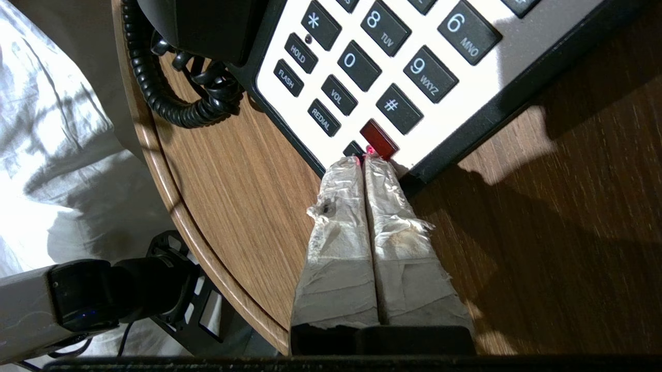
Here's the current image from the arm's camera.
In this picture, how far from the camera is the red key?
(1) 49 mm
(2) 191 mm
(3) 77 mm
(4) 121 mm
(4) 121 mm
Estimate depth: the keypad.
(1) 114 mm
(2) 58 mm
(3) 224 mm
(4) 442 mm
(1) 114 mm
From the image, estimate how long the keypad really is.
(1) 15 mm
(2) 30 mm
(1) 15 mm
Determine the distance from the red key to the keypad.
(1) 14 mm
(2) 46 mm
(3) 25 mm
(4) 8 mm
(3) 25 mm
